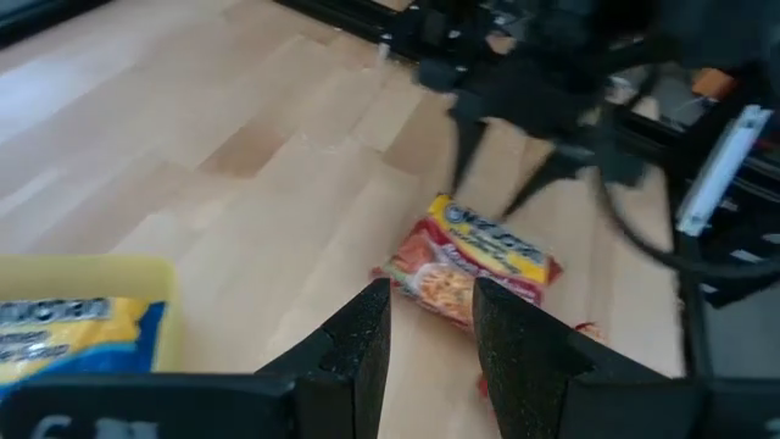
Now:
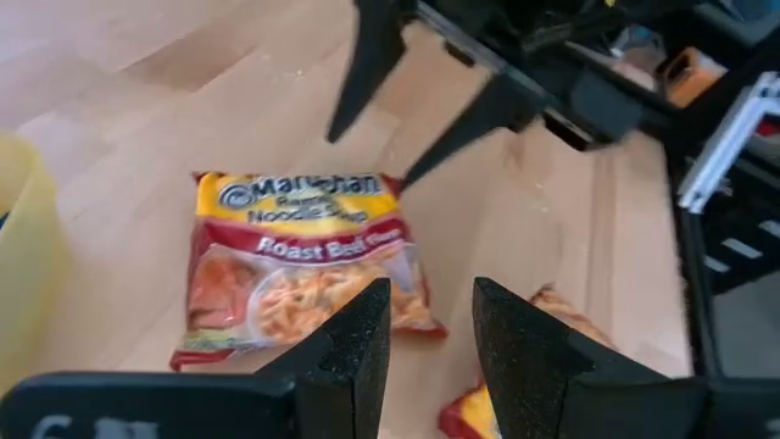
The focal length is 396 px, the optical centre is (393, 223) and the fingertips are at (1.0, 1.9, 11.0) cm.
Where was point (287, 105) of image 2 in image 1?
[326, 179]
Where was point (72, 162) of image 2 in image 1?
[176, 248]
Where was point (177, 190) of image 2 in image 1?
[257, 261]
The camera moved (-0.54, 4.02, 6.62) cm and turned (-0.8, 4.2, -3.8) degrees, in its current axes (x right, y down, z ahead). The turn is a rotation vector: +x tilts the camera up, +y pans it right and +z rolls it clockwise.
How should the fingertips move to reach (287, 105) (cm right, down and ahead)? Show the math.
Match in image 1: (326, 179)
Lens distortion: small
Without the rotation = (326, 179) rotated by (0.8, -4.2, 3.8) degrees = (299, 167)
Disparity in y = 167 − 105 = 62 px
Pixels from centre = 167 − 223 = -56 px
Depth = (focal length × move down − pixels from centre × move ahead) / disparity = (396 × 4.02 − (-56) × 6.62) / 62 = (1591.92 − (-370.72)) / 62 = 1962.64 / 62 = 31.7 cm
Right of the camera = (x − centre x) × depth / focal length = (287 − 393) × 31.7 / 396 = -8.5 cm
Down from the camera = (y − centre y) × depth / focal length = (105 − 223) × 31.7 / 396 = -9.4 cm
From the fingertips = (right, down, depth) − fingertips = (-8.5, -9.4, 31.7) − (1.0, 1.9, 11.0) = (-9.5, -11.3, 20.7) cm
Between the fingers? no
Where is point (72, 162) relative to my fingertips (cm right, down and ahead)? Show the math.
Match in image 1: (176, 248)
Lens distortion: small
Without the rotation = (176, 248) rotated by (0.8, -4.2, 3.8) degrees = (136, 227)
Disparity in y = 227 − 162 = 65 px
Pixels from centre = 227 − 223 = 4 px
Depth = (focal length × move down − pixels from centre × move ahead) / disparity = (396 × 4.02 − 4 × 6.62) / 65 = (1591.92 − 26.48) / 65 = 1565.44 / 65 = 24.1 cm
Right of the camera ≈ -19.8 cm
Down from the camera ≈ -3.7 cm
From the fingertips = (right, down, depth) − fingertips = (-19.8, -3.7, 24.1) − (1.0, 1.9, 11.0) = (-20.8, -5.6, 13.1) cm
Between the fingers? no
